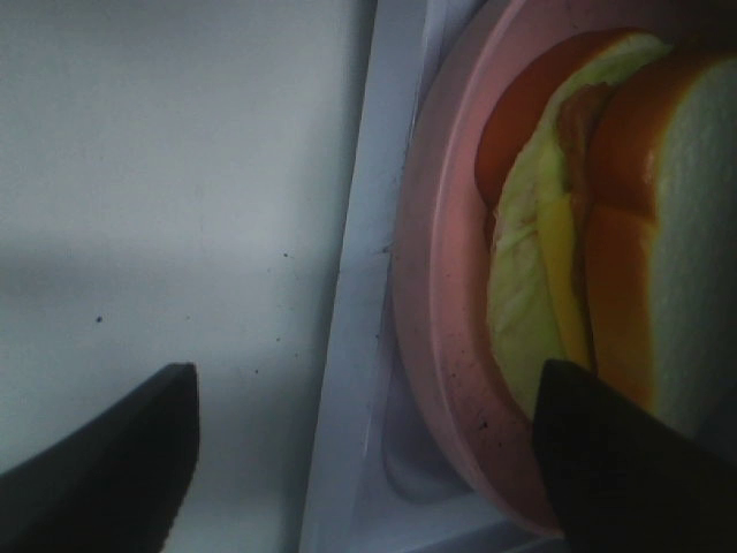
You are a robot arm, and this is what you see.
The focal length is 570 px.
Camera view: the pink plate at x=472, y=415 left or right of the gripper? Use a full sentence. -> Aligning the TCP with the pink plate requires a shift to the right.
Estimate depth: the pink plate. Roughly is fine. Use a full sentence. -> Measured from the camera, the pink plate is 8 in away.
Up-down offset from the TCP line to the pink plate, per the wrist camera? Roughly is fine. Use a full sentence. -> The TCP, moving up or down in the tool frame to center on the pink plate, needs to go 2 in down.
